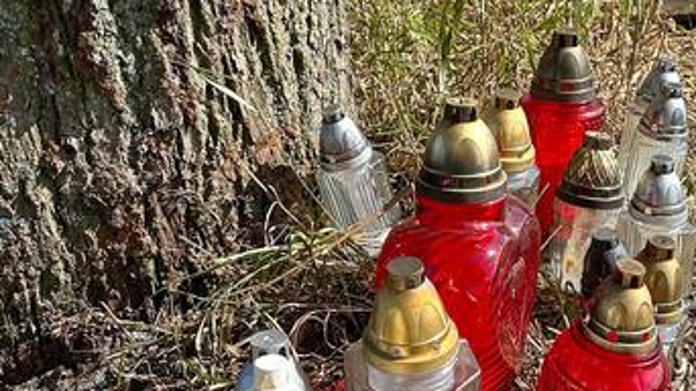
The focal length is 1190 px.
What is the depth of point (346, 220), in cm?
114.6
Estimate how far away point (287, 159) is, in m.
1.178
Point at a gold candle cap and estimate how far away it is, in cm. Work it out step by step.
Position in the image: (410, 322)
Opposite edges: (401, 257), (414, 373)
Size in the image = √((414 − 401)² + (373 − 257)²) = 117 px
Actual size ≈ 7.9 cm
Depth = focal length × actual size ÷ size in the image = 1190 × 7.9 ÷ 117 = 80.4 cm
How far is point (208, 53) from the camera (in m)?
1.079
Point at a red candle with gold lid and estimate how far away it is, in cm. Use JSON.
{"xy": [475, 251], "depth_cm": 96.9}
